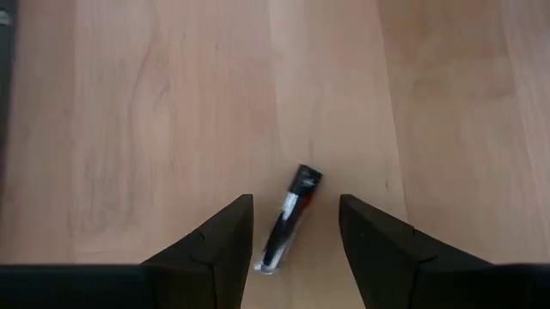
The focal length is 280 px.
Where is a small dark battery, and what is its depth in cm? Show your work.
Pixel: (306, 180)
Edges: (262, 272), (312, 168)
Size in pixels = sqrt((312 - 262)**2 + (272 - 168)**2) = 115 px
Actual size ~ 4.3 cm
Depth = focal length * actual size / size in pixels = 280 * 4.3 / 115 = 10.5 cm
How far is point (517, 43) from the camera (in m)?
0.11
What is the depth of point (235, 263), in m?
0.07
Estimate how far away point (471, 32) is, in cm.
10.9
